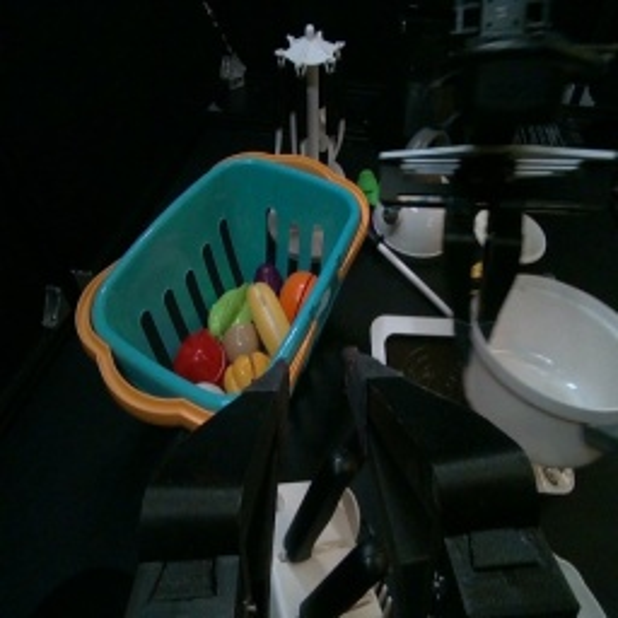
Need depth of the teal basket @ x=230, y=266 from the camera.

43.0 cm

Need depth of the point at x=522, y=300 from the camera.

28.9 cm

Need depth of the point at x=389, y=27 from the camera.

66.1 cm

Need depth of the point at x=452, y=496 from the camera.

7.1 cm

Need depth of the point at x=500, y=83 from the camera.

19.6 cm

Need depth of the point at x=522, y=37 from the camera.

18.9 cm

